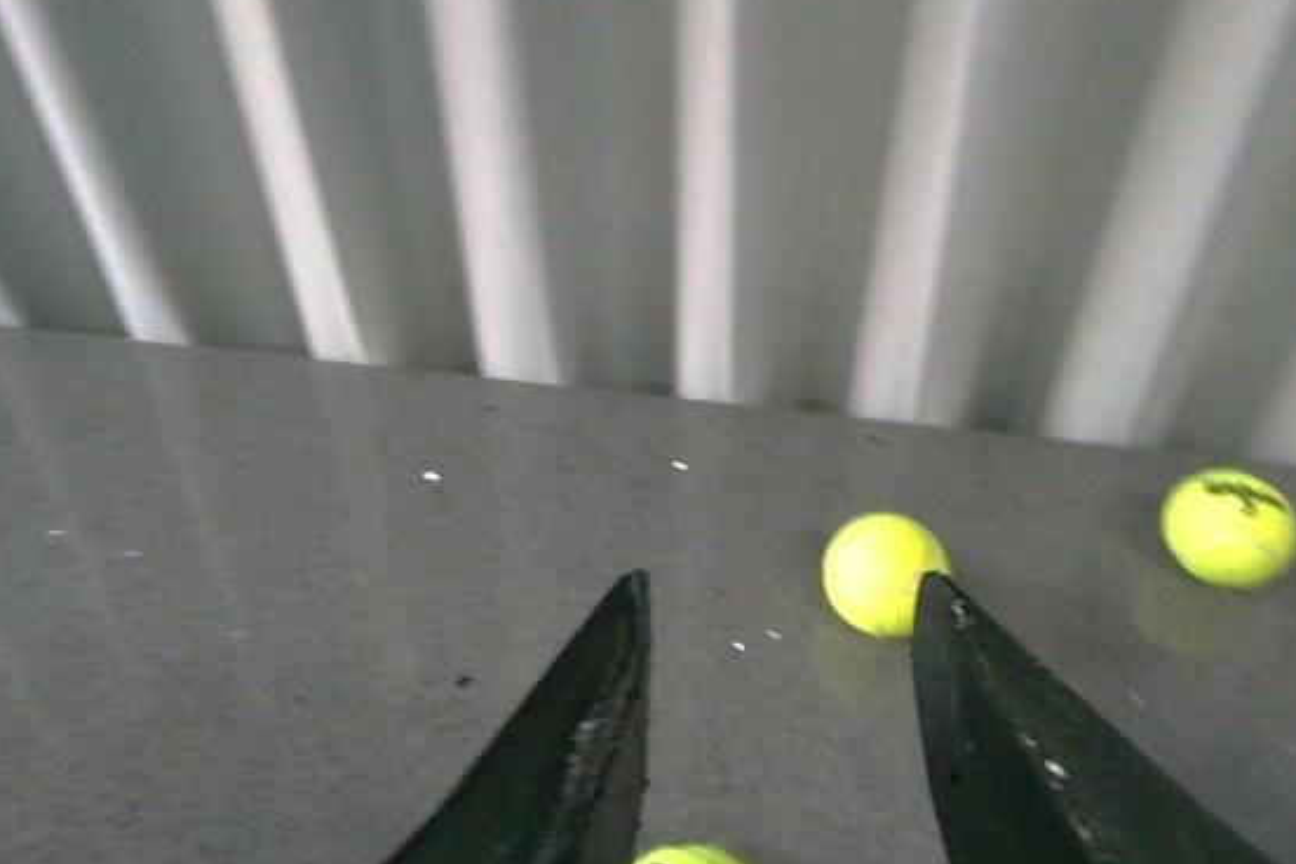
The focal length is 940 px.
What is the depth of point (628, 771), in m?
0.086
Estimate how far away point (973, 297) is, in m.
0.631
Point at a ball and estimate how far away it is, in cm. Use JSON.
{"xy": [1233, 534], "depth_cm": 53.5}
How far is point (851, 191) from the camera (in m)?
0.608
